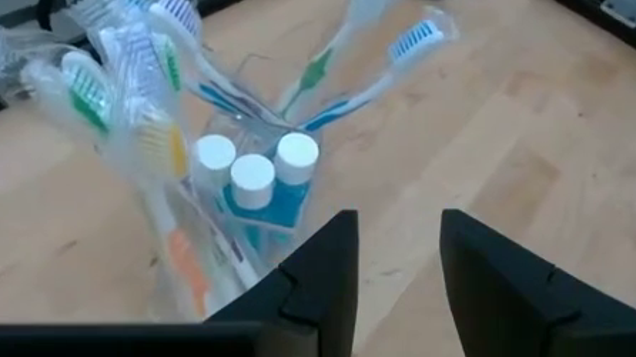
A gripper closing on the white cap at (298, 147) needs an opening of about 2.1 cm.
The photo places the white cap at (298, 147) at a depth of 25.0 cm.
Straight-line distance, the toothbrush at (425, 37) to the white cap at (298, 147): 8.8 cm.
